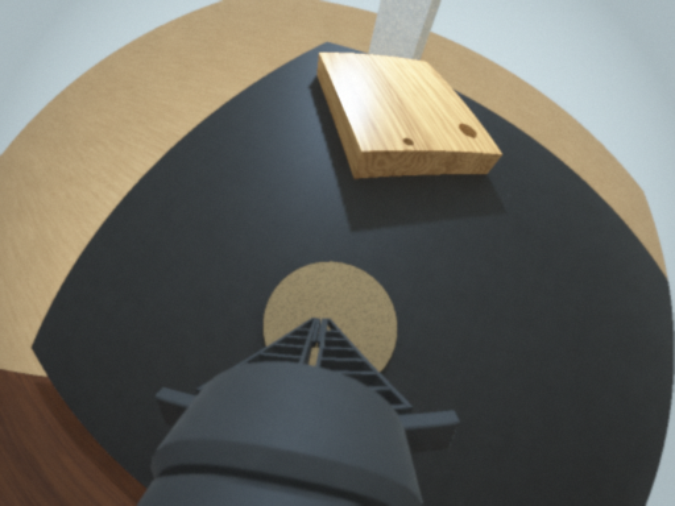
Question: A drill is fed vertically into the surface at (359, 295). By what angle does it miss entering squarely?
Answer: 0 deg

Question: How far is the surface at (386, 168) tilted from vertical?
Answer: 0 deg

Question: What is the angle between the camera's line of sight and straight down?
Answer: 26 deg

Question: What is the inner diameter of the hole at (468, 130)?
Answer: 2.5 cm

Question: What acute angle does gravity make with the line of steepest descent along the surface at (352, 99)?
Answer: 90 deg

